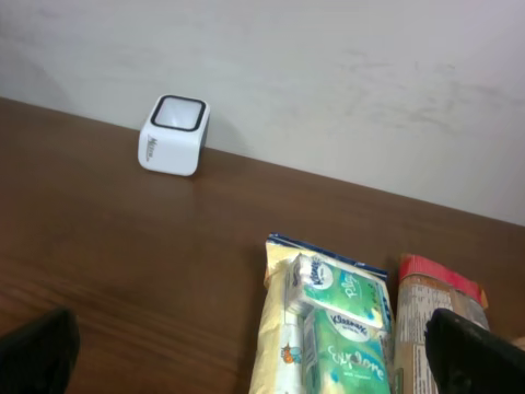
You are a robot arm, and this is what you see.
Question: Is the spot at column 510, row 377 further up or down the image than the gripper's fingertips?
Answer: down

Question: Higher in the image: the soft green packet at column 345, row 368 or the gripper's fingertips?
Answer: the gripper's fingertips

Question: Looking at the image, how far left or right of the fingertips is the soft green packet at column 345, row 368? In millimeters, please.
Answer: 61 right

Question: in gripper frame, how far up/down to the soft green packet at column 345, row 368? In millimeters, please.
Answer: 125 down

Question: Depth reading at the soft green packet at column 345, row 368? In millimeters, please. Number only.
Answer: 228

